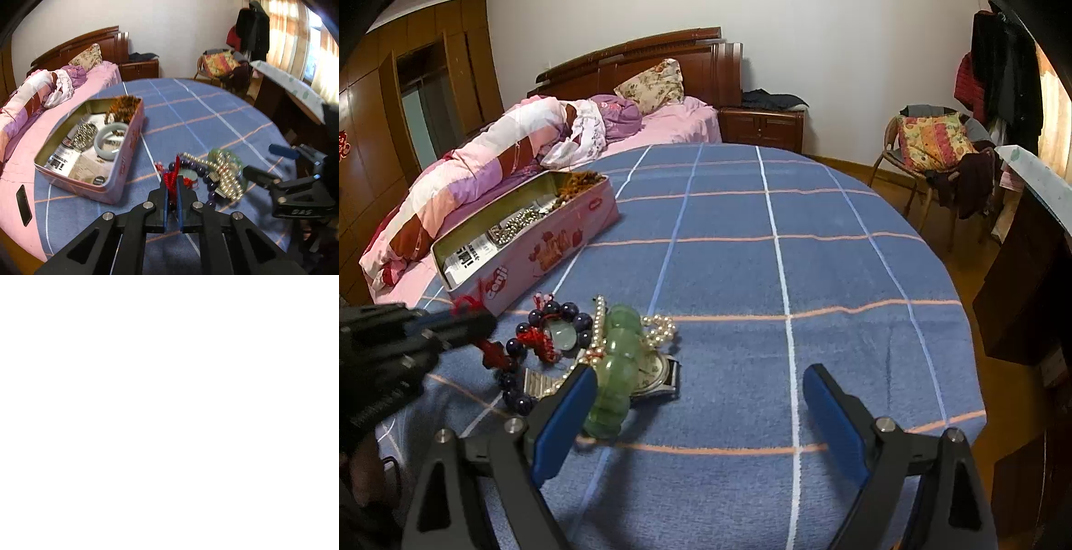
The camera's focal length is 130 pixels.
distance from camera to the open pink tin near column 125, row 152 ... 16.1 cm
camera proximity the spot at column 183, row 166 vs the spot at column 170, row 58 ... the spot at column 183, row 166
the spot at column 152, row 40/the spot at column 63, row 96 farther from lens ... the spot at column 152, row 40
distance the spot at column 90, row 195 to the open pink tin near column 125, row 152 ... 7.2 cm
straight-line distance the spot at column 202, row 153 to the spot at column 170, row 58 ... 208.7 cm
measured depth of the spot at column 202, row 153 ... 20.8 cm
